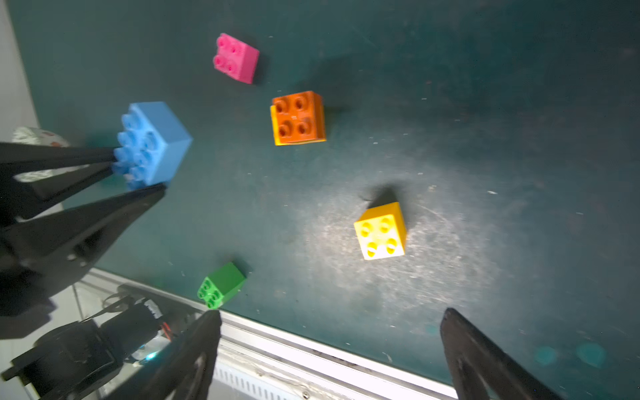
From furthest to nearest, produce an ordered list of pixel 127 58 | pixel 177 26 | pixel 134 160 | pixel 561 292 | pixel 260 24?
pixel 127 58, pixel 177 26, pixel 260 24, pixel 561 292, pixel 134 160

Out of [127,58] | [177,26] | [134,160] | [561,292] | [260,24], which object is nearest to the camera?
[134,160]

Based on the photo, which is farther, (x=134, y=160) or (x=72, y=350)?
(x=72, y=350)

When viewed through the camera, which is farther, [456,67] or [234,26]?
[234,26]

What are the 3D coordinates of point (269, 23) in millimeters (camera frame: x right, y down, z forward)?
(-55, -160, 222)

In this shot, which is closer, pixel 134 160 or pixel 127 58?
pixel 134 160

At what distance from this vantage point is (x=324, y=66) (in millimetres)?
209

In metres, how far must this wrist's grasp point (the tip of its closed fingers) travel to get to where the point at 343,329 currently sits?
0.189

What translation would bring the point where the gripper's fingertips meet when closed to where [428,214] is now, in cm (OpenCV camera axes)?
(9.1, -3.6, 10.4)

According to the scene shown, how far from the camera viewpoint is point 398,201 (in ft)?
0.678

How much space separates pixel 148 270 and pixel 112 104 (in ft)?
0.853

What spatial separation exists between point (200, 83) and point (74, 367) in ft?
1.161

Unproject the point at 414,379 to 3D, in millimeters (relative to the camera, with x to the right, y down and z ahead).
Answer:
(94, 179, 236)

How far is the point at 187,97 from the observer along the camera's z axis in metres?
0.282

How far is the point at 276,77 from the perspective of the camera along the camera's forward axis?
0.755ft

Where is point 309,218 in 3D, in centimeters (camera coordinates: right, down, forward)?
(-1.7, 2.2, 24.7)

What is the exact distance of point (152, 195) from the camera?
6.19 inches

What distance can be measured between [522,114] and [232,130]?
272mm

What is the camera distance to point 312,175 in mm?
236

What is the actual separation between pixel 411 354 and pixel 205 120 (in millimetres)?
342

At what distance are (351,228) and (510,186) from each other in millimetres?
134

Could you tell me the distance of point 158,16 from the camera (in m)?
0.276

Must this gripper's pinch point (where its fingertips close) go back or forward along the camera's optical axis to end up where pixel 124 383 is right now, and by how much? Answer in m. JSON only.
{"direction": "back", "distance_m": 0.035}

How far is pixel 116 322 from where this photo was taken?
1.100ft

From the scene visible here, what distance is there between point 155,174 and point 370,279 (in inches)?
8.04

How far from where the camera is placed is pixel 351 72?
0.201m

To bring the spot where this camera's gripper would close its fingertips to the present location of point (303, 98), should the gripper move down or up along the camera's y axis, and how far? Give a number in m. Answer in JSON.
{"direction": "up", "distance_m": 0.116}
